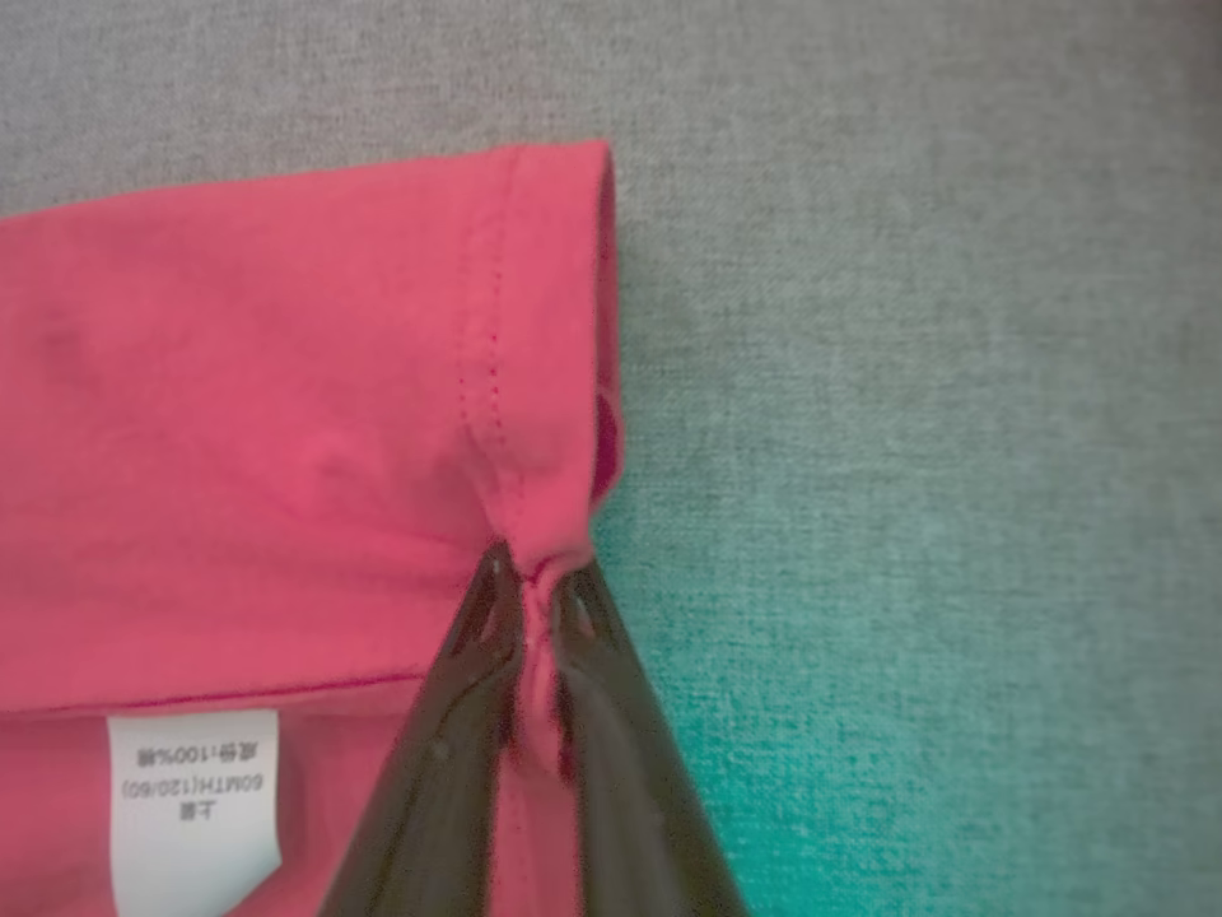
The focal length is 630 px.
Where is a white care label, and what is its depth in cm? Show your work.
Location: (196, 762)
Edges: (111, 816), (275, 812)
Span in pixels = √((275 - 111)² + (816 - 812)²) = 164 px
Physical span ≈ 2.6 cm
Distance = focal length × physical span / span in pixels = 630 × 2.6 / 164 = 10.0 cm
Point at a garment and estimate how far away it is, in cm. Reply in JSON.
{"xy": [139, 434], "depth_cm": 10.2}
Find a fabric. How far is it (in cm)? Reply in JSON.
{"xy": [970, 520], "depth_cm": 9.6}
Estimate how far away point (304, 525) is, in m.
0.098
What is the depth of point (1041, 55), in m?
0.104
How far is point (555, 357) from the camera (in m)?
0.083
